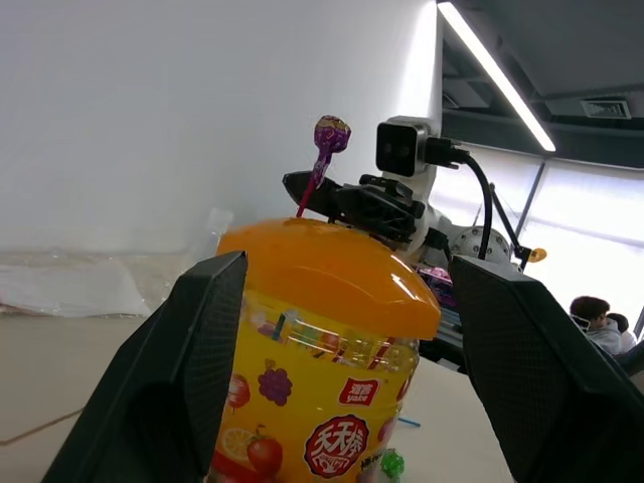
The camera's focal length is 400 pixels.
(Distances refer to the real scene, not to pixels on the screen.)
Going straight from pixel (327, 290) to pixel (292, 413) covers 5.6 cm.
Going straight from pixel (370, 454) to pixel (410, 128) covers 23.2 cm.
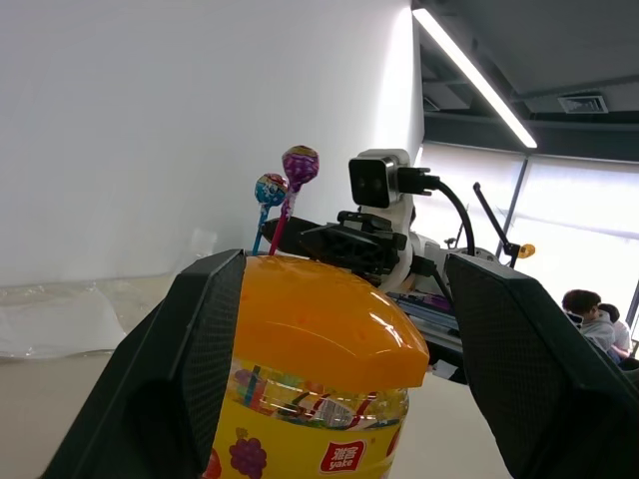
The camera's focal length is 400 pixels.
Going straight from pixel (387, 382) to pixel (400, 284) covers 15.7 cm.
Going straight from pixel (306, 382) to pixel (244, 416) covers 2.8 cm.
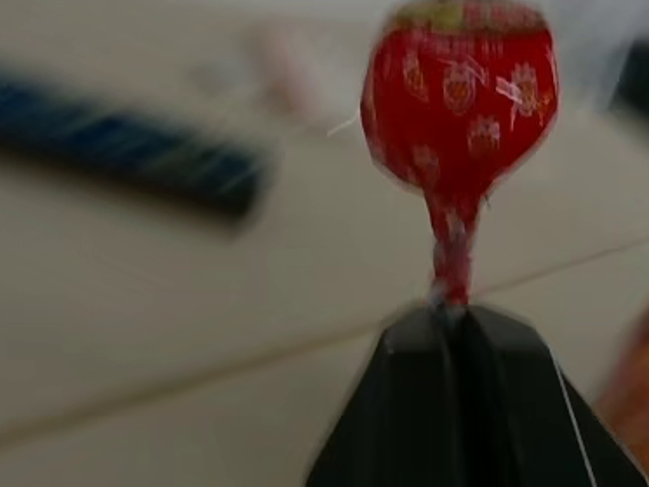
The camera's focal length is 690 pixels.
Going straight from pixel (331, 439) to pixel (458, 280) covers 4.2 cm.
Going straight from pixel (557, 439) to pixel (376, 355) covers 2.3 cm.
